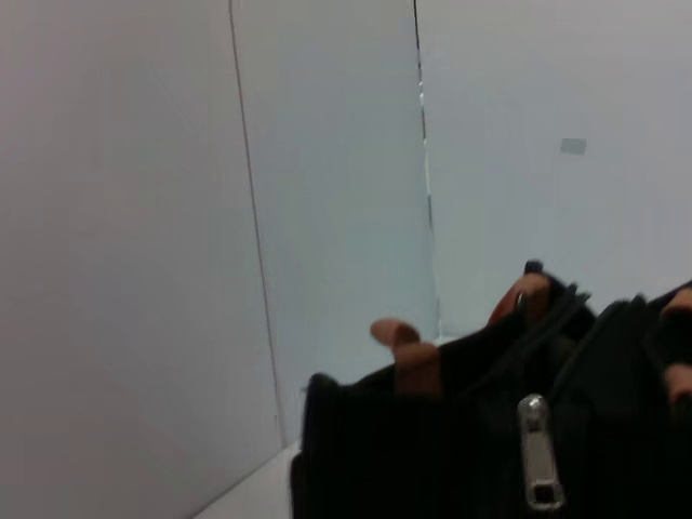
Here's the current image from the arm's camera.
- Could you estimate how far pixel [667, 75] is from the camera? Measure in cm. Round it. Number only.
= 82
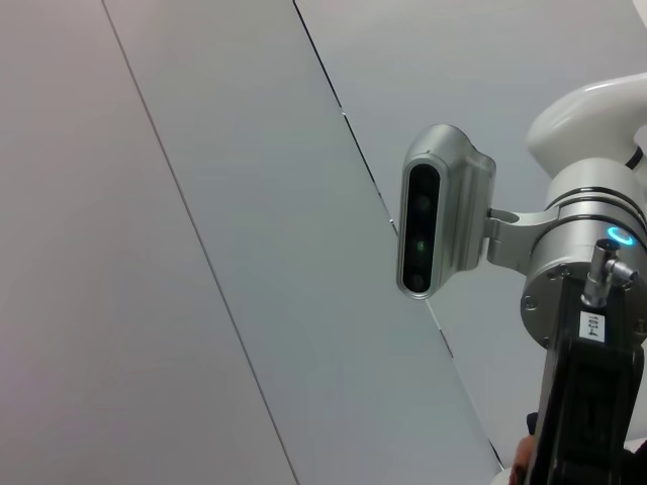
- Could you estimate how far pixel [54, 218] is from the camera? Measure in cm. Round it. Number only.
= 50
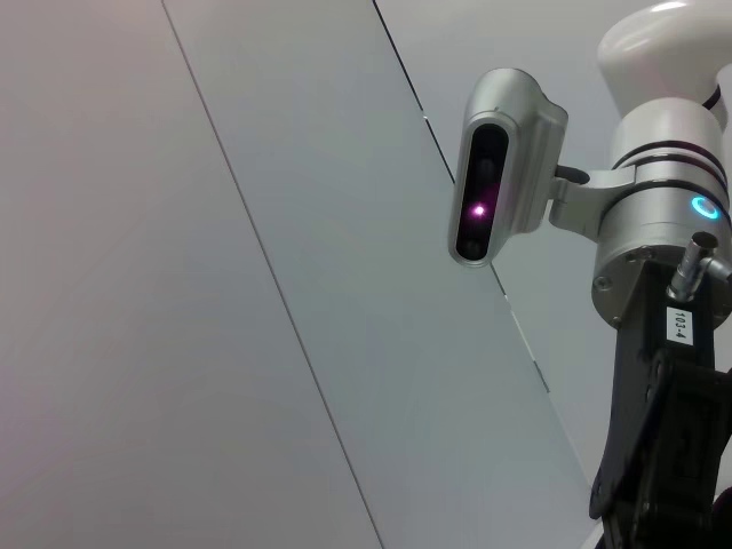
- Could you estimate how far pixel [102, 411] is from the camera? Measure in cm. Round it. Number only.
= 47
